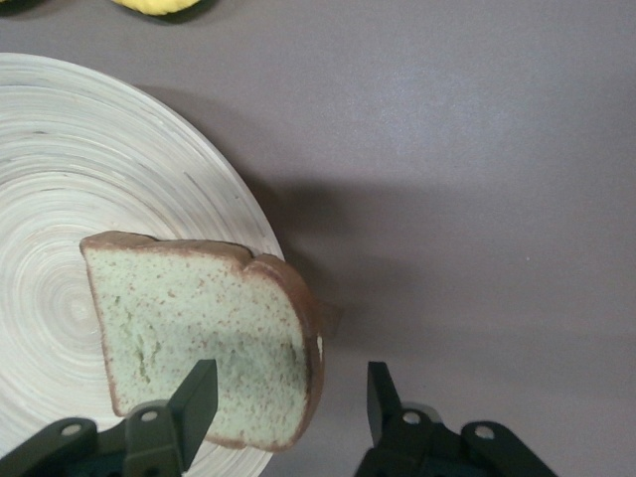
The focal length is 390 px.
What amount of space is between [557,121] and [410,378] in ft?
0.569

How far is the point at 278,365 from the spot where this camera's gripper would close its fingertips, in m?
0.024

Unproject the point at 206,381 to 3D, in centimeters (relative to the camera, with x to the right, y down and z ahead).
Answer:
(-4.3, 5.3, 14.3)

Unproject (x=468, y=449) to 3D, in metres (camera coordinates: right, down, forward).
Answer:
(0.039, 0.055, 0.100)

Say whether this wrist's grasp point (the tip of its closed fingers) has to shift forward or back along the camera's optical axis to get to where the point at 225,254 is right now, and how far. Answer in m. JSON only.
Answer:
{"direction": "forward", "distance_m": 0.021}

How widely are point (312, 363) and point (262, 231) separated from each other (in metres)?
0.068

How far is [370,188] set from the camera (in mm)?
225

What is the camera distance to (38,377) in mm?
260

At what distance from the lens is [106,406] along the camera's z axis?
0.259 meters

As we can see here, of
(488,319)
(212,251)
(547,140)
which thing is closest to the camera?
(212,251)

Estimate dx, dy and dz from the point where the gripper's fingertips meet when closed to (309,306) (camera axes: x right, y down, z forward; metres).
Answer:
(0.006, -0.028, 0.021)

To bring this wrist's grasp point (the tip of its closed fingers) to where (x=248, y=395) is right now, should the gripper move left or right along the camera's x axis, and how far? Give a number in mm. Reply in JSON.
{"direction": "left", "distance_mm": 26}

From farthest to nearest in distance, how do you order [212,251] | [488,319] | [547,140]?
[488,319], [547,140], [212,251]

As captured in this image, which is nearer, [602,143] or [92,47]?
[602,143]

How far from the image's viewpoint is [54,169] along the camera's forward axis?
0.717ft

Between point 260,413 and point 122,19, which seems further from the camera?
point 122,19

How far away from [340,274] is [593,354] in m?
0.160

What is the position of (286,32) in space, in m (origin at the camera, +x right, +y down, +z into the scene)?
(-0.019, -0.115, 0.212)

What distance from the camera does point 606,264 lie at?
21.8cm

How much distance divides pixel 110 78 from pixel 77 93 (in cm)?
2.3

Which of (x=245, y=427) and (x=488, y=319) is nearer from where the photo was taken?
(x=245, y=427)

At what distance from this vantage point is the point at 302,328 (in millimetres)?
178

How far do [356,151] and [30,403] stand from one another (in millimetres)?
279

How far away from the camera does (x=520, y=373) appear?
0.238 metres

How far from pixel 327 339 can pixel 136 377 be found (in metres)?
0.116

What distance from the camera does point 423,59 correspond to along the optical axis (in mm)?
206

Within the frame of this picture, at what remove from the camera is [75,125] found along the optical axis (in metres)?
0.203
